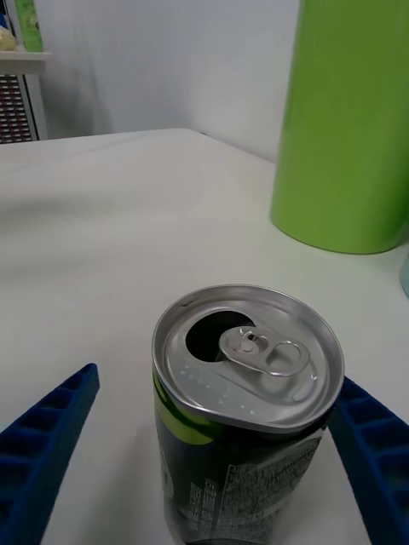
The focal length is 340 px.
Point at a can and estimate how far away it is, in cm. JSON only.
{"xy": [240, 400], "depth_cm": 8.0}
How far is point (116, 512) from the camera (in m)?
0.15
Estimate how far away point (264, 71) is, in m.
0.55
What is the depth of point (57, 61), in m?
1.65
